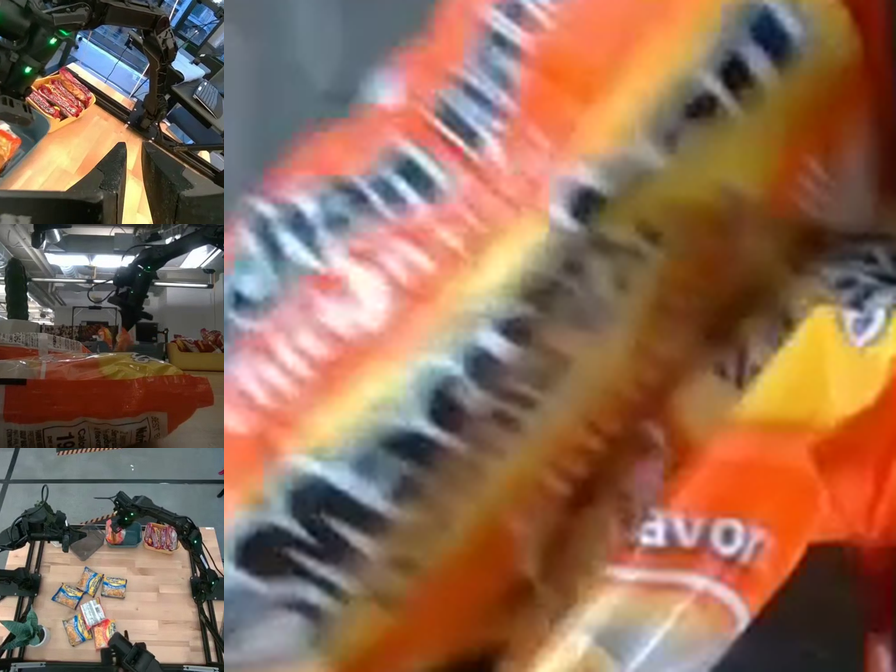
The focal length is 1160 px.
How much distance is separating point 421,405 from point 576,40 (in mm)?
39

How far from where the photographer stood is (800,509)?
105 millimetres

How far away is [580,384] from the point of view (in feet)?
0.42

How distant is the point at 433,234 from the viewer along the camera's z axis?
0.395 feet

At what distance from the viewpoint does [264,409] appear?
0.402 feet

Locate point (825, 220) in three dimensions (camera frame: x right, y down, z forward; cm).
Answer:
(3.1, -1.4, 13.4)

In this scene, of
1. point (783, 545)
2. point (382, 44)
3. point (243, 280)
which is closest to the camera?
point (783, 545)

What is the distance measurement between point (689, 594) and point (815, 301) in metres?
0.03

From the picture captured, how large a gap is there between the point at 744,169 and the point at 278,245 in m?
0.05

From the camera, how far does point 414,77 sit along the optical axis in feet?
0.41

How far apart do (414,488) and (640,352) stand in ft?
0.09

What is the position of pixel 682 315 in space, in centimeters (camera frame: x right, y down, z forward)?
(1.4, -0.2, 13.0)

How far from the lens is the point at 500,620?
0.476 feet

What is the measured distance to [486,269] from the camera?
0.12m

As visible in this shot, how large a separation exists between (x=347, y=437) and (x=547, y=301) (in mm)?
24

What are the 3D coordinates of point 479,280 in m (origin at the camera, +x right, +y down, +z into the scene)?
(-0.007, -0.005, 0.118)

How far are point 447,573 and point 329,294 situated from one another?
3.5cm

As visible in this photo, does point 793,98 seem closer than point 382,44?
Yes

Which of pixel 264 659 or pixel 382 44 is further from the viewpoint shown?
pixel 382 44

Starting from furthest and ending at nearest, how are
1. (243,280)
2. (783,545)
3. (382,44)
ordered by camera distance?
(382,44), (243,280), (783,545)

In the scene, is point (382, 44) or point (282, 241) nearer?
point (282, 241)

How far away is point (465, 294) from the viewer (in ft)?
0.39

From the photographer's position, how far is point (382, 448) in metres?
0.12
